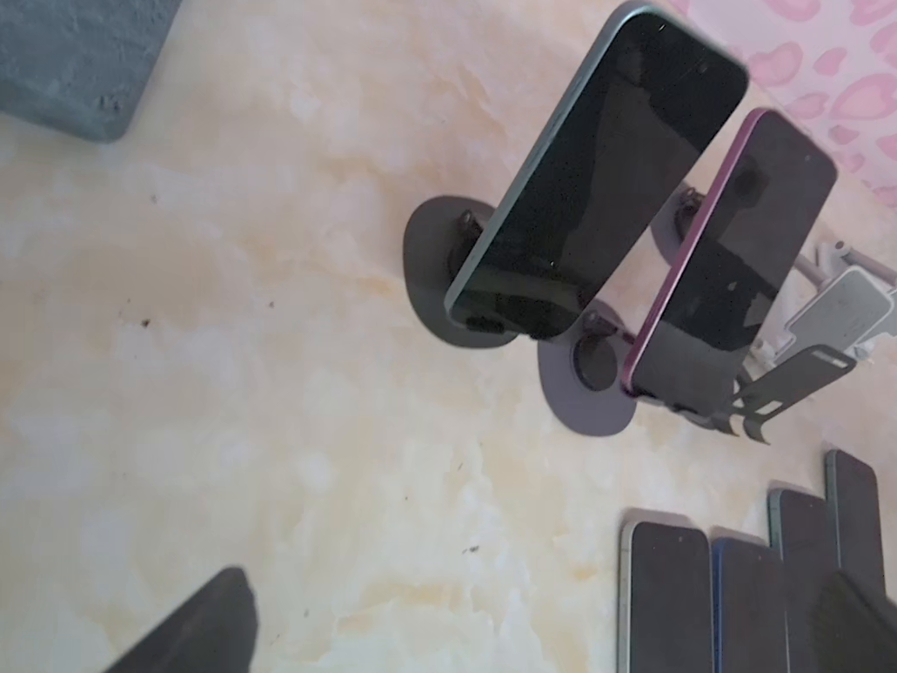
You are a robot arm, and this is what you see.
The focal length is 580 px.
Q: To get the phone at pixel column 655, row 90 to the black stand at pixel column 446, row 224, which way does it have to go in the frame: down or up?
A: down
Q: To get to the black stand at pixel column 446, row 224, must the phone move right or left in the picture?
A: left
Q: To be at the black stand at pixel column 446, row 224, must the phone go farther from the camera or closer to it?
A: farther
